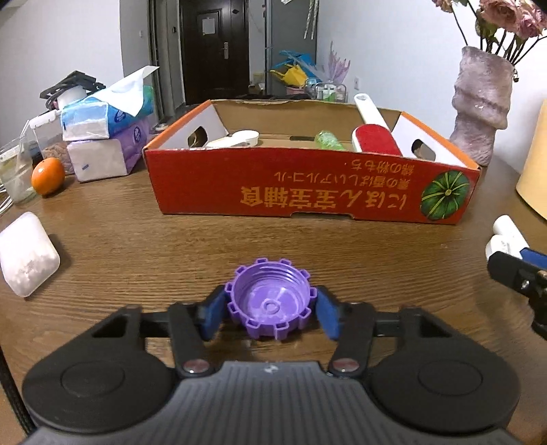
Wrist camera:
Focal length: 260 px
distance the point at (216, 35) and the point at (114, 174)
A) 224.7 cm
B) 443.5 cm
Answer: B
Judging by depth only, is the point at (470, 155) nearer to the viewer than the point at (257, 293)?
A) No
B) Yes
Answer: A
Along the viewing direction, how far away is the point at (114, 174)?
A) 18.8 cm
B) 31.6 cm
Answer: B
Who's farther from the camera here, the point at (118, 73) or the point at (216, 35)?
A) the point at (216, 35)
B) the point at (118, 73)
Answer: A
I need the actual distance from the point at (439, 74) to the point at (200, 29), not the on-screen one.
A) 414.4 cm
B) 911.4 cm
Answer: A
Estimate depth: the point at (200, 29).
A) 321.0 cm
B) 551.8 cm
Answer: A
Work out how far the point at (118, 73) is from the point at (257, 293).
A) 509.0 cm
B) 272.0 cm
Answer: B
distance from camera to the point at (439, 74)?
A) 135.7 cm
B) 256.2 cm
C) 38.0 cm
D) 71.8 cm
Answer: D
